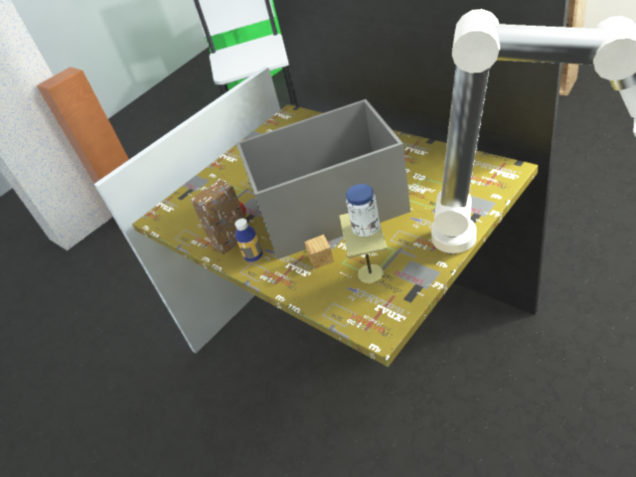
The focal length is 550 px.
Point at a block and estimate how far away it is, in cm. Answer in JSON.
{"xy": [319, 251], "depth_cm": 137.3}
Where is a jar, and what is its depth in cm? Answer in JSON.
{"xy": [363, 210], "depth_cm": 117.8}
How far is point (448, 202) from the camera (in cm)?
127.1
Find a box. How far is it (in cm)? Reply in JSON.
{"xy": [219, 215], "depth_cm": 144.8}
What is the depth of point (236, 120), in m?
1.98
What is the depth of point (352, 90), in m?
1.90
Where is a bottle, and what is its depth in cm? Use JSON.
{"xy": [247, 240], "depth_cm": 142.1}
